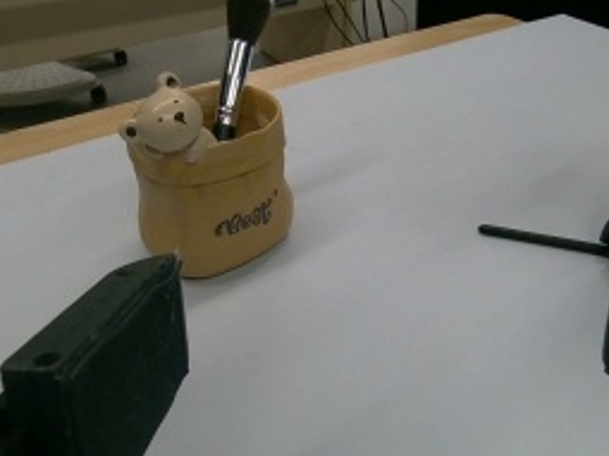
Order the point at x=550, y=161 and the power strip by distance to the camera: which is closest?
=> no power strip visible
Find the cup. Give the pixel, then the depth in cm.
=> x=208, y=192, 25 centimeters
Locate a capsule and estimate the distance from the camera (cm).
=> not in the image
